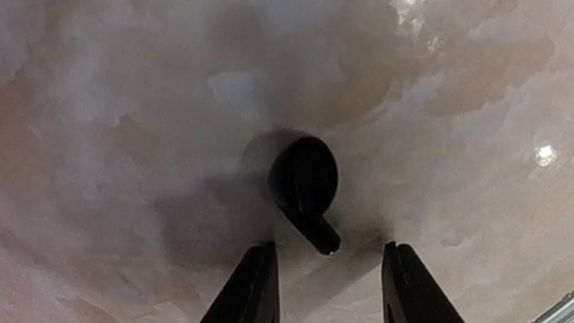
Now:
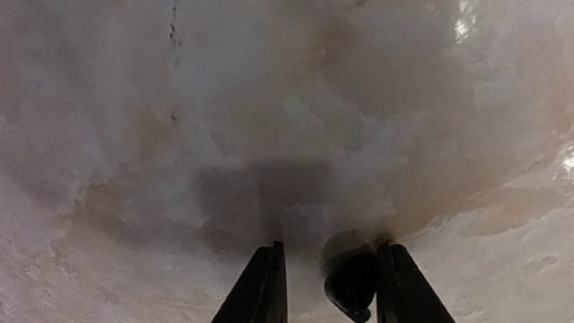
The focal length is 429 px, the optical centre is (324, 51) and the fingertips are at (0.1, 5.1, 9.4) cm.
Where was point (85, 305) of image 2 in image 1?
[17, 278]
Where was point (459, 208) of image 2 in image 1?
[420, 70]
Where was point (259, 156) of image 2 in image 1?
[173, 5]
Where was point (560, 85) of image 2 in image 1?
out of view
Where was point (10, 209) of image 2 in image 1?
out of view
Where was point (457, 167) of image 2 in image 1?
[405, 7]
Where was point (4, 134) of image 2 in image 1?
out of view
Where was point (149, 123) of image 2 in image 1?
out of view
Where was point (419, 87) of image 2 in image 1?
out of view
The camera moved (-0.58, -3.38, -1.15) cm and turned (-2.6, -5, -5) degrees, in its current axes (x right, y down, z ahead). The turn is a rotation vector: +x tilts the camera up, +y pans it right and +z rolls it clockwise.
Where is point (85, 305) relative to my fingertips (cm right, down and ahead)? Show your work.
Same point in image 1: (17, 278)
Lens distortion: too large to triangulate
Depth ≈ 11.7 cm
Right of the camera ≈ -8.5 cm
Down from the camera ≈ 9.1 cm
From the fingertips = (right, down, depth) - fingertips = (-8.5, 9.1, 11.7) - (0.1, 5.1, 9.4) = (-8.6, 4.0, 2.3) cm
Is that point where the fingertips would close? no
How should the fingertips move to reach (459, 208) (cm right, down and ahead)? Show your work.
Same point in image 1: (420, 70)
Lens distortion: too large to triangulate
Depth ≈ 8.9 cm
Right of the camera ≈ 3.0 cm
Down from the camera ≈ 3.6 cm
From the fingertips = (right, down, depth) - fingertips = (3.0, 3.6, 8.9) - (0.1, 5.1, 9.4) = (2.9, -1.5, -0.5) cm
Is that point where the fingertips would close? maybe
